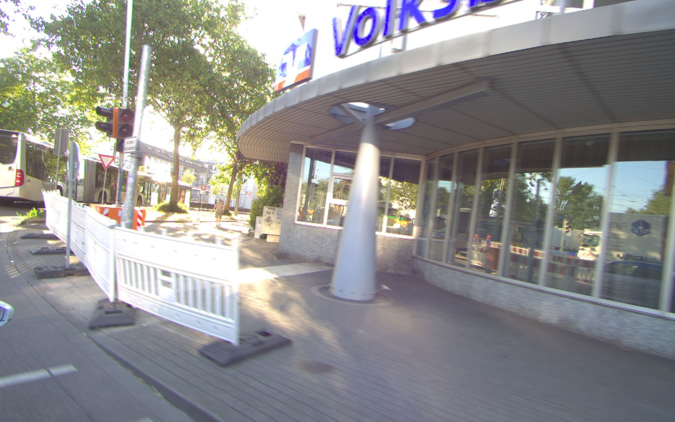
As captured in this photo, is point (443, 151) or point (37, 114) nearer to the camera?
point (443, 151)

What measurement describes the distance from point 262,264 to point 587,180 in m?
6.68

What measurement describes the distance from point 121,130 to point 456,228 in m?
7.30

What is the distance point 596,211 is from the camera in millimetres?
5409

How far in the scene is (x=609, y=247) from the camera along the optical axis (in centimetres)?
517

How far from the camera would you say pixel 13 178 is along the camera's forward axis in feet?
45.6

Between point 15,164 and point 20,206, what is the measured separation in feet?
15.2

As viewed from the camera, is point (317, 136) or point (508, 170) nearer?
point (508, 170)

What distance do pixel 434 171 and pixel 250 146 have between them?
570cm

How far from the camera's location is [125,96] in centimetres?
717

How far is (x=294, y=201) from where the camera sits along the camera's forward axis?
30.3 ft

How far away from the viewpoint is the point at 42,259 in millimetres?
6732

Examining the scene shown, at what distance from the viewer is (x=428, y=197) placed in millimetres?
9097

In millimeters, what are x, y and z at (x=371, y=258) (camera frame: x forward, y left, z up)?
(5996, -567, -635)

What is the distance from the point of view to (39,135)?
40789 millimetres

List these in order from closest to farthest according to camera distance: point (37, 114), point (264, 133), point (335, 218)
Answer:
1. point (264, 133)
2. point (335, 218)
3. point (37, 114)

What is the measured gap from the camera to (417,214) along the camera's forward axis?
8.99 metres

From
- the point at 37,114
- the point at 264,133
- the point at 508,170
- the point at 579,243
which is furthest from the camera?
the point at 37,114

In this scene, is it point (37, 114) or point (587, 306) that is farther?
point (37, 114)

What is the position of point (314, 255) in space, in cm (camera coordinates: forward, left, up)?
(919, 66, -89)

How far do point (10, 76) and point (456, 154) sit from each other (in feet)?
175

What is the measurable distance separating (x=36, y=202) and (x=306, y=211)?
45.8 feet

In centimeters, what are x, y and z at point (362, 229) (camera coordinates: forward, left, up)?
(595, -40, -16)
